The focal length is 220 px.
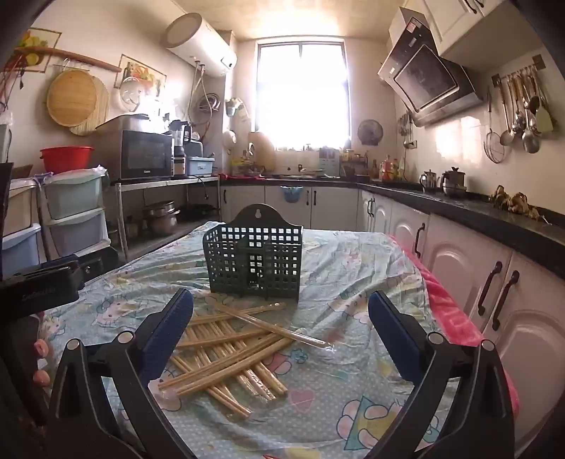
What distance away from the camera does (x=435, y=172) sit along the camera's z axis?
129.4 centimetres

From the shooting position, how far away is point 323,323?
30.7cm

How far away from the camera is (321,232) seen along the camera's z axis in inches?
31.66

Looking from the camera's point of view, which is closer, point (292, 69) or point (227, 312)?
point (227, 312)

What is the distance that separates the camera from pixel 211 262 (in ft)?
1.253

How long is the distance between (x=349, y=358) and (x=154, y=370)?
0.800 ft

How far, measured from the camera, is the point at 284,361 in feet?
0.768

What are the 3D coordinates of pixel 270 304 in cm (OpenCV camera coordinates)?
(-1.8, 12.6, 36.7)

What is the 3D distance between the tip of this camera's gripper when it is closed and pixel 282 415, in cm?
14.7

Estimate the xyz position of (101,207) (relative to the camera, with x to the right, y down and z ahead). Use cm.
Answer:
(-84.1, -11.6, 75.2)

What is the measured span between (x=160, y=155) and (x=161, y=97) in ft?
2.738

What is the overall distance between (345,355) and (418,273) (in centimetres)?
31.8

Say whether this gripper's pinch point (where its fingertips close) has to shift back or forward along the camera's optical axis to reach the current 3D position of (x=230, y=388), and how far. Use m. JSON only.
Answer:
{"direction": "forward", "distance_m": 0.059}

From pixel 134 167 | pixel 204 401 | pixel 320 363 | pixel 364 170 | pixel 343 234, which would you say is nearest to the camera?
pixel 204 401

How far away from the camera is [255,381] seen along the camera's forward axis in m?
0.199

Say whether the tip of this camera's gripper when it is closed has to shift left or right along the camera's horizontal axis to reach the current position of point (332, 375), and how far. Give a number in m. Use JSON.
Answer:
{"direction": "right", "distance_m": 0.060}

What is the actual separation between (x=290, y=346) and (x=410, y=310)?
221mm

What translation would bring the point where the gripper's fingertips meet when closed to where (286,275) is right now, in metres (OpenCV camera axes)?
(0.008, 0.038, 0.242)

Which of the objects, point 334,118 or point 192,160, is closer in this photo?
point 192,160

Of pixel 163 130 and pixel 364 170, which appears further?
pixel 364 170

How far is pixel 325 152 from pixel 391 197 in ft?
4.771

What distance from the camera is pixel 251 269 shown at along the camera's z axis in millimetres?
388

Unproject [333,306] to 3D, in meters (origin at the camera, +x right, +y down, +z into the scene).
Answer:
(0.090, 0.128, 0.352)

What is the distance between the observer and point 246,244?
1.349 feet

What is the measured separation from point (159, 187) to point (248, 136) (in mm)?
1203

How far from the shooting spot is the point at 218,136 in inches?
80.99

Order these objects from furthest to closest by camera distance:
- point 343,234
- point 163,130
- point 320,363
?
point 163,130
point 343,234
point 320,363
